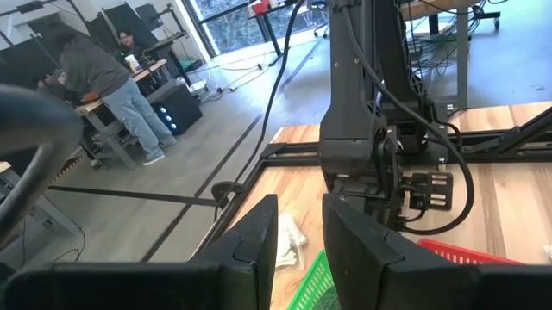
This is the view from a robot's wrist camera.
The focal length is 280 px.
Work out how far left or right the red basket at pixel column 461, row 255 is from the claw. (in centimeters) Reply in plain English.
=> Compared with the fingertips, the red basket at pixel column 461, row 255 sits off to the side by 22cm right.
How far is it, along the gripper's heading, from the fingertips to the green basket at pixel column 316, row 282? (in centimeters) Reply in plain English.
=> The axial distance from the jaws to the green basket at pixel column 316, row 282 is 22cm.
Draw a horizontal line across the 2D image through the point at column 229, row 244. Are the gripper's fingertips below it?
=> No.
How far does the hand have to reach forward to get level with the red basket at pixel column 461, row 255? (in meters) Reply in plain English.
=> Along where the gripper points, the separation between its tips and the red basket at pixel column 461, row 255 is 0.19m.
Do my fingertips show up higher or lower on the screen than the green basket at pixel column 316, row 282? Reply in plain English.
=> The fingertips are higher in the picture.
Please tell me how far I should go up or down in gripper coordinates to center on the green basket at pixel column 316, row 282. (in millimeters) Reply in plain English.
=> The gripper's vertical error to the green basket at pixel column 316, row 282, expressed in its own frame, is 254mm down.
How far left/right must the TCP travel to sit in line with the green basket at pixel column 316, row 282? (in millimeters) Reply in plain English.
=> The off-center distance of the green basket at pixel column 316, row 282 from the gripper centerline is 46mm right.
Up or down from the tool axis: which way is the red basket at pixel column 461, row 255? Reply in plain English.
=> For pointing at the red basket at pixel column 461, row 255, the required vertical shift in gripper coordinates is down.
